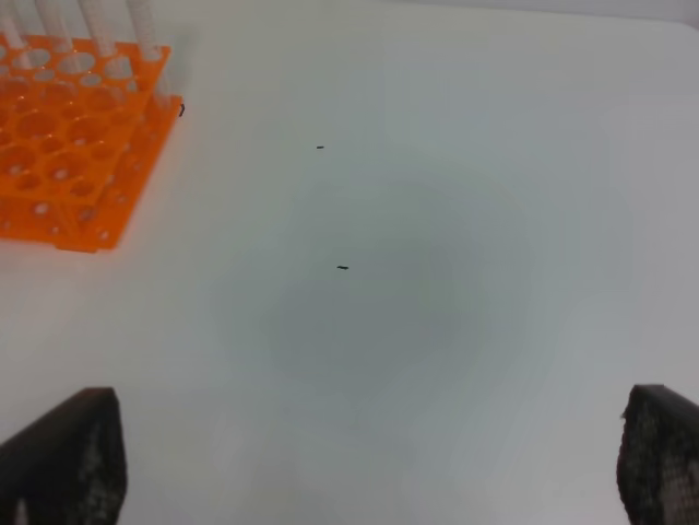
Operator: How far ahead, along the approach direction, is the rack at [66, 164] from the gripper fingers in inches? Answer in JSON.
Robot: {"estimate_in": 13.8}
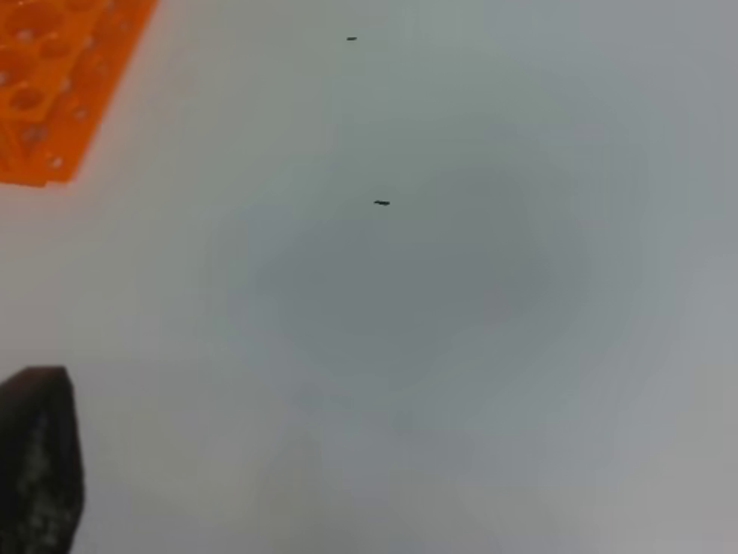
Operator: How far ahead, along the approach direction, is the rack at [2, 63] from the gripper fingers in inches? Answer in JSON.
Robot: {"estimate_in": 13.7}
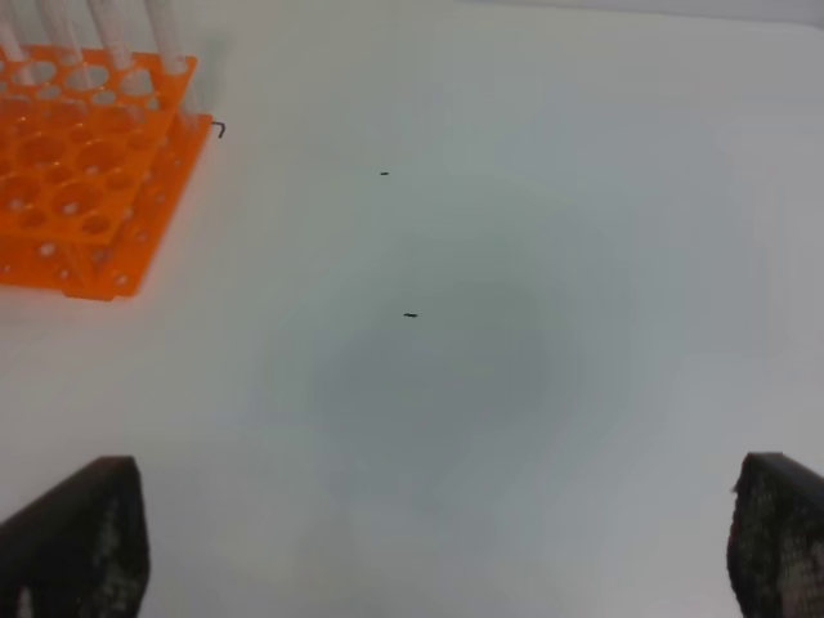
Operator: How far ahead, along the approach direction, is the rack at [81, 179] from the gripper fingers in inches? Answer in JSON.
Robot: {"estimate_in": 13.9}
